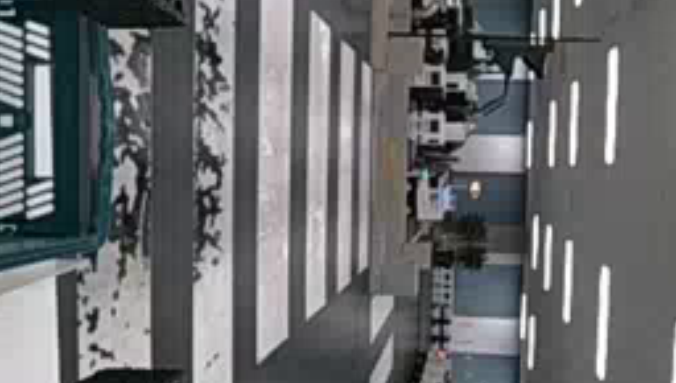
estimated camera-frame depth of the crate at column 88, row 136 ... 0.46 m
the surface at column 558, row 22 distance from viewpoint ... 9.48 m
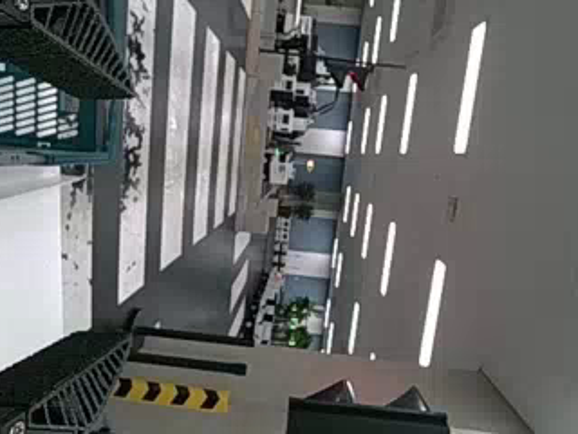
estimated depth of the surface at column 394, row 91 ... 7.41 m
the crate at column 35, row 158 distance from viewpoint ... 0.34 m
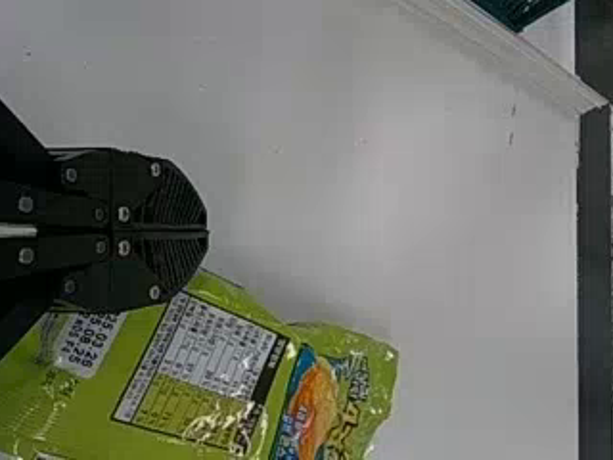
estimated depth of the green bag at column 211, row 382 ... 0.21 m
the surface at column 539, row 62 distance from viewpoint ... 0.45 m
